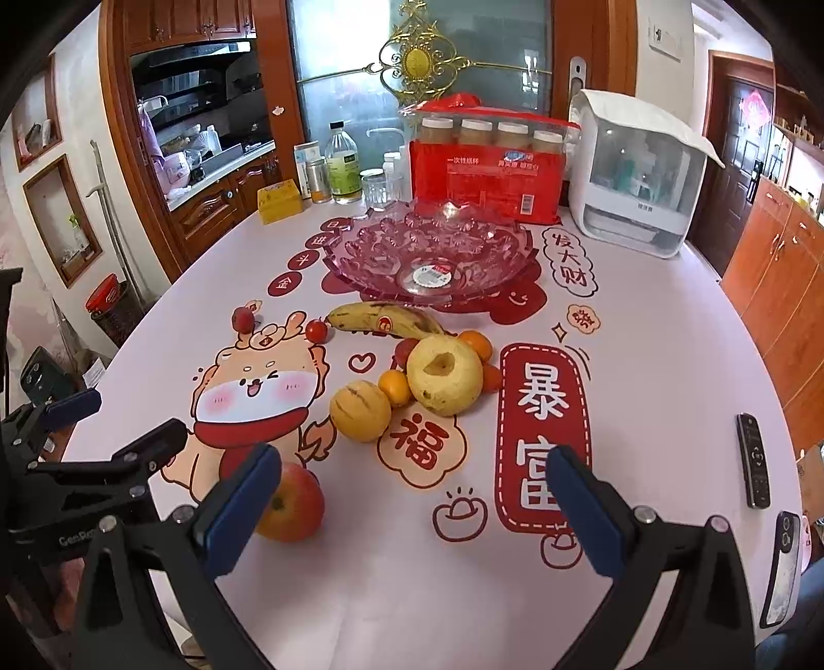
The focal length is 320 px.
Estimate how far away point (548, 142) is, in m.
0.425
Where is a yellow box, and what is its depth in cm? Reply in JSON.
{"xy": [278, 201], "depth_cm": 60.9}
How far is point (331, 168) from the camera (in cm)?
59.1
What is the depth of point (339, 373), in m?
0.334
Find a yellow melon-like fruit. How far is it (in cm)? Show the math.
Location: (359, 408)
Endpoints: (339, 389), (383, 433)
Apparent size = sqrt((383 - 339)^2 + (433 - 389)^2) = 62 px
Actual size: about 5.2 cm
Depth = focal length * actual size / apparent size = 320 * 5.2 / 62 = 26.8 cm
